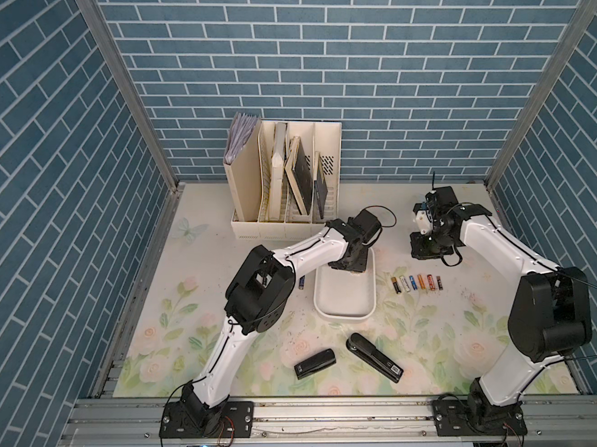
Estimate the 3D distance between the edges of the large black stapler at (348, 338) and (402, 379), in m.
0.159
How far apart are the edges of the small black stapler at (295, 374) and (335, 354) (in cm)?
10.6
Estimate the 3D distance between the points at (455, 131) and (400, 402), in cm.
82.7
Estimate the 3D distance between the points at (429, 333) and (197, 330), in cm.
61.4
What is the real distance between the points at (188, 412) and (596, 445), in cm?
87.3
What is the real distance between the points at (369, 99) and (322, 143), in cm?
19.6
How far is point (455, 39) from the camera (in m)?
0.879
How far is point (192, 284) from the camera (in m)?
0.975
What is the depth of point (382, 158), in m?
1.195
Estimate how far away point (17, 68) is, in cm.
62.2
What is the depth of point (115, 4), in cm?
81.5
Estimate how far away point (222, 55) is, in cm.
91.1
